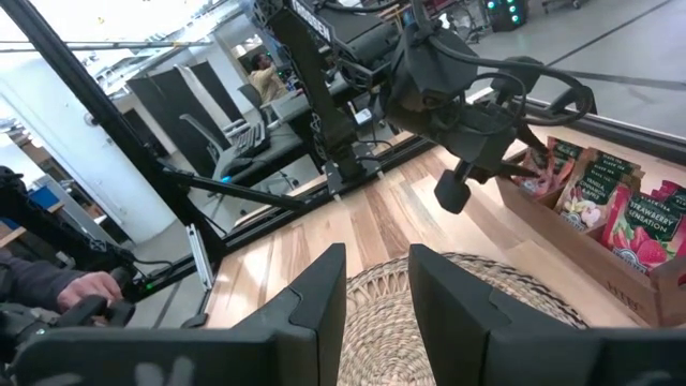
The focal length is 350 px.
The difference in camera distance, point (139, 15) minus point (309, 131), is 2.94 m.
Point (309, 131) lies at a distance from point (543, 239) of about 0.88 m.
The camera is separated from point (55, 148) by 3.55 m.
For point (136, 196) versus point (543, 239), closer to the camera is point (543, 239).
